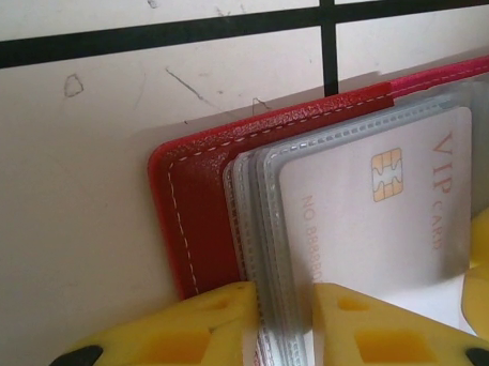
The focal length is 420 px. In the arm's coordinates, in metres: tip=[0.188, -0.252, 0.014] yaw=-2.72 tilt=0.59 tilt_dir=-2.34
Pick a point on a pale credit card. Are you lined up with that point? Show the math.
Pale credit card: at (376, 210)
Where the gripper would land: (283, 302)
Gap right in the image ≈ 0.022 m
Gap up in the image ≈ 0.019 m
Image right, in the arm's axes = (cos(yaw), sin(yaw)) = (cos(-2.72), sin(-2.72)) = (-0.912, -0.409)
Image up, in the arm's axes = (-sin(yaw), cos(yaw)) = (0.409, -0.912)
Move = gap right · image right + gap up · image up = 0.022 · (-0.912, -0.409) + 0.019 · (0.409, -0.912) = (-0.012, -0.026) m
Goal = tip + move = (0.188, -0.252) + (-0.012, -0.026) = (0.176, -0.278) m
Length of the move = √((-0.012)² + (-0.026)²) = 0.029 m
Lined up (within 0.02 m)? 0.029 ≥ 0.02, so no
